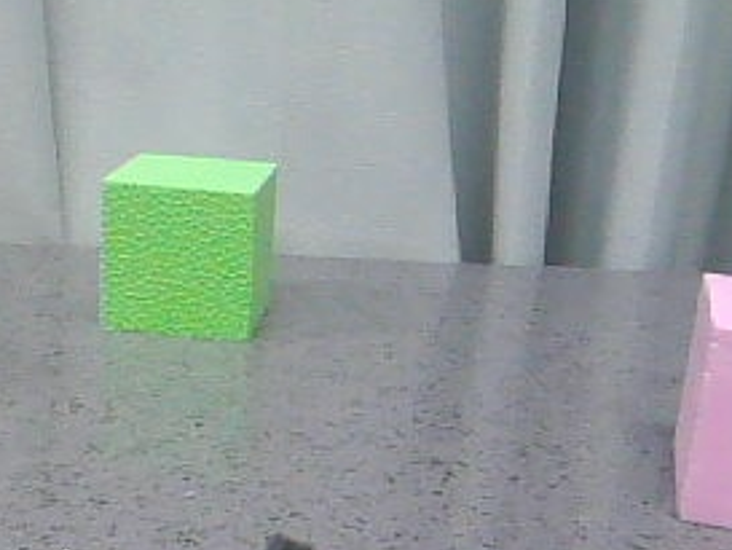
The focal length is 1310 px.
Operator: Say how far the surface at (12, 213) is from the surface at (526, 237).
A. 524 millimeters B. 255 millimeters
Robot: B
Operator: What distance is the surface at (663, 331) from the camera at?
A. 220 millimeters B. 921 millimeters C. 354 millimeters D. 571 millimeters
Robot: D
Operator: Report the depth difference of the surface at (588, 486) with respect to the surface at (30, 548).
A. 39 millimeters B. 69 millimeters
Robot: B
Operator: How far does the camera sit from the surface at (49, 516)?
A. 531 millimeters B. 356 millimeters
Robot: B
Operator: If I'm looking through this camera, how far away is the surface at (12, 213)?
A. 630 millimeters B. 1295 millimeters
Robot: A
